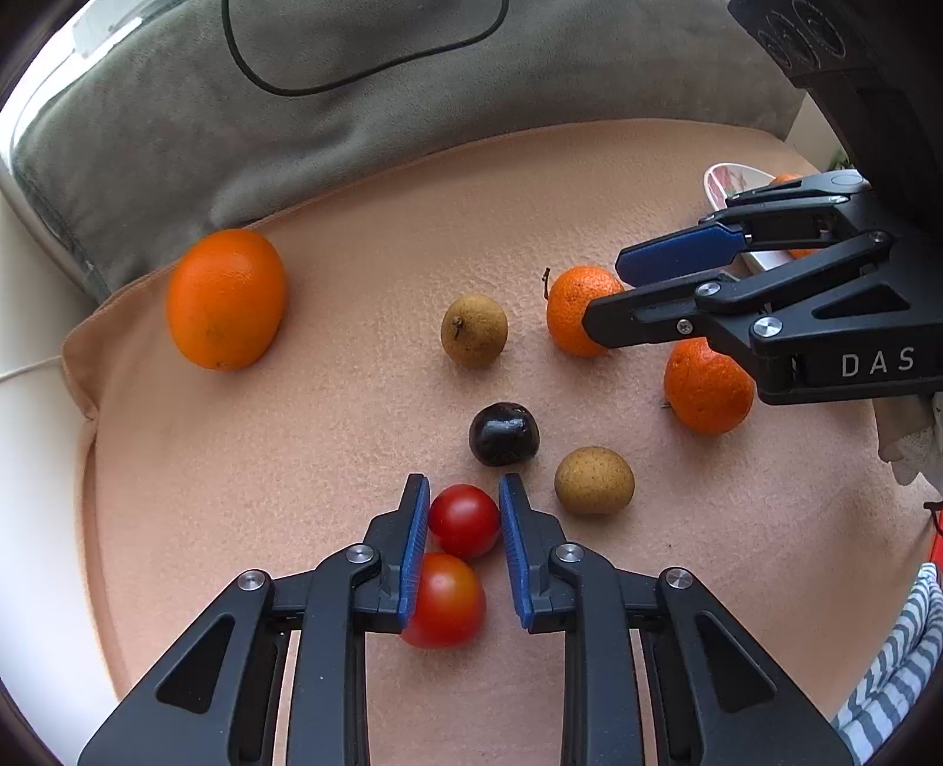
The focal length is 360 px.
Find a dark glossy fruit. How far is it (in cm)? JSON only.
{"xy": [504, 433], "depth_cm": 12.0}
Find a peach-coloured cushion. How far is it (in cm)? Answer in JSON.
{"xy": [294, 471], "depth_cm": 13.5}
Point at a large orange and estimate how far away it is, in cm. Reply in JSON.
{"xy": [227, 298], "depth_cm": 13.1}
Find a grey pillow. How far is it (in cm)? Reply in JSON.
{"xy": [354, 117], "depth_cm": 16.4}
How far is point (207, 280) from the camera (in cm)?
12.6
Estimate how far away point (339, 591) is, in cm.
6.5
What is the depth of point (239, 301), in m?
0.135
